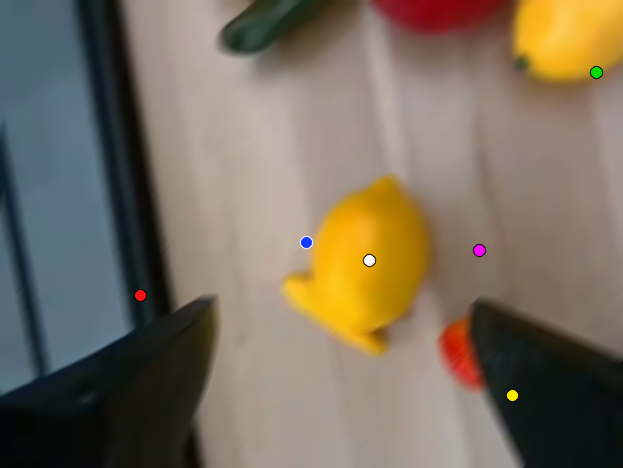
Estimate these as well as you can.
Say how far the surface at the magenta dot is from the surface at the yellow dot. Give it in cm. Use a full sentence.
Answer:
The surface at the magenta dot and the surface at the yellow dot are 13 cm apart.
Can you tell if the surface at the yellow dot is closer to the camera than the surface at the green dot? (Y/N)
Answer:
Y
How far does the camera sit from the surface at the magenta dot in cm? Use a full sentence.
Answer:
The picture puts the surface at the magenta dot at a depth of 21 cm.
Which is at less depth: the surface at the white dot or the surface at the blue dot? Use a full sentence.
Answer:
Out of the surface at the white dot and the surface at the blue dot, closest to the camera is the surface at the white dot.
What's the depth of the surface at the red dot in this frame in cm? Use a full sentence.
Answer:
Relative to the camera, the surface at the red dot sits at a depth of 26 cm.
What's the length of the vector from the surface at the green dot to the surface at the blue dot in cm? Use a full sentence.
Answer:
In the real scene, the surface at the green dot and the surface at the blue dot are separated by 15 cm, point to point.
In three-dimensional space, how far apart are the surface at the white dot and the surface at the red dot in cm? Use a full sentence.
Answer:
The segment joining the surface at the white dot and the surface at the red dot has a length of 16 cm.
